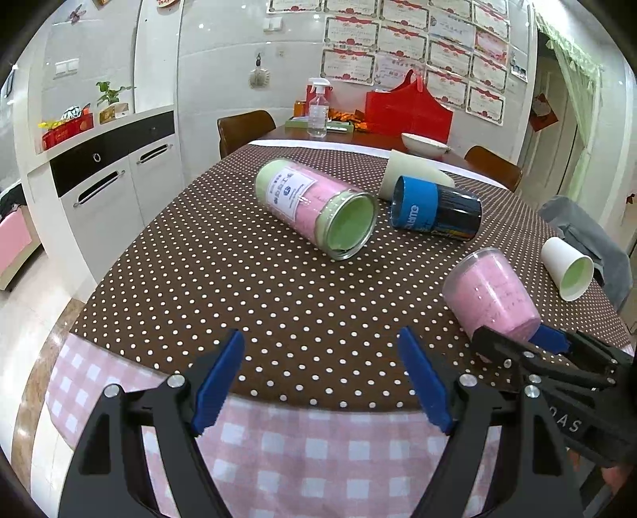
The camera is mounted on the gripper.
Question: distance camera the spot at pixel column 505, row 322
Use cm.
Answer: 12.7

Question: Distance, the spot at pixel column 391, row 404 to the spot at pixel column 342, row 466? Use cm.
Answer: 4.8

Question: For the spot at pixel column 129, row 285 and the spot at pixel column 362, row 108, which is farther from the camera?
Answer: spot at pixel column 362, row 108

Question: I'd like to know how much farther the spot at pixel column 495, row 279 is than the spot at pixel column 342, row 466 from where the camera is. Use cm.
Answer: 4.3

Question: the depth at the spot at pixel column 391, row 404? Use cm.
Answer: 12.8

Question: Please report the distance between the lens and the spot at pixel column 395, row 104. Use cm.
Answer: 89.9

Question: What's the straight distance from the spot at pixel column 395, row 104 over to the spot at pixel column 505, row 322? Use cm.
Answer: 111.3

